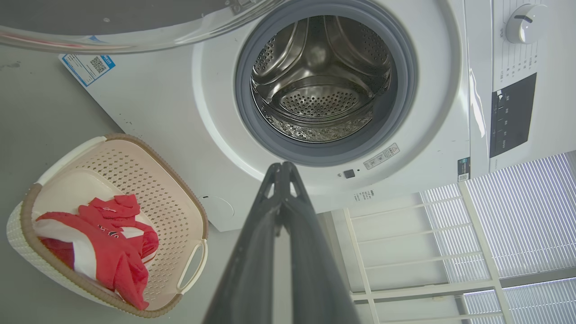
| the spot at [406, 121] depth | 449 mm |
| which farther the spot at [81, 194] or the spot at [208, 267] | the spot at [208, 267] |
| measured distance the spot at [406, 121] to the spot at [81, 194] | 675 mm |
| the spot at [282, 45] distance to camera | 737 mm |
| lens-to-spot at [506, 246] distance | 1522 mm |
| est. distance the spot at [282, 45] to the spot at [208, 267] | 756 mm |
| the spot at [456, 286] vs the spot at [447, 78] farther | the spot at [456, 286] |
